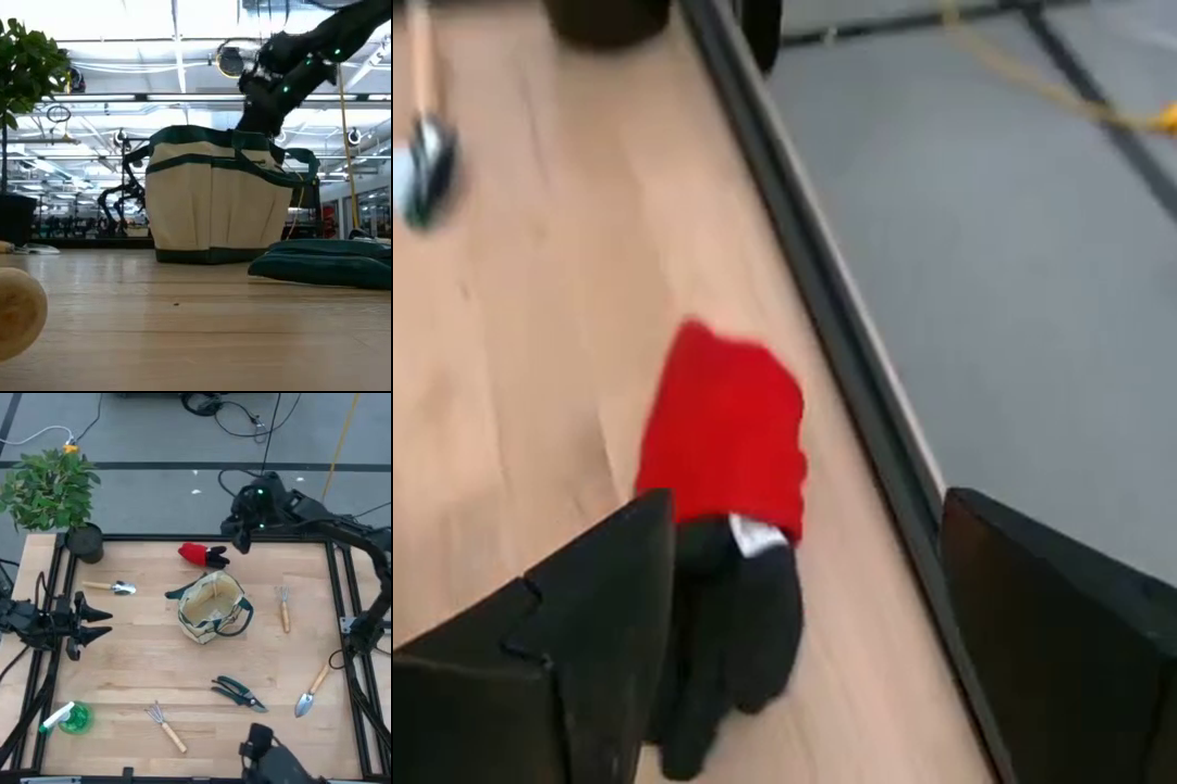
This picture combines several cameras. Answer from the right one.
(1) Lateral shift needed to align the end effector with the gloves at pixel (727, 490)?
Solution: Left 0.014 metres.
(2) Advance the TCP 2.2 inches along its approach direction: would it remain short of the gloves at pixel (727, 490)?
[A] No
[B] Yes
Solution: B
